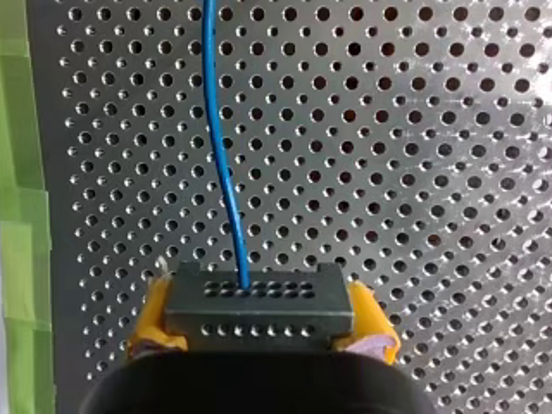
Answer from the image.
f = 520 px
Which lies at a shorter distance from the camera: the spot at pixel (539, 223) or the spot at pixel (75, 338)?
spot at pixel (539, 223)
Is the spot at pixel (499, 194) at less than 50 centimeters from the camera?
Yes
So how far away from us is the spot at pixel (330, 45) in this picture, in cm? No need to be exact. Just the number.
33
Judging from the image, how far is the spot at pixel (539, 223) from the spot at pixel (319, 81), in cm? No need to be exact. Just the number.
17
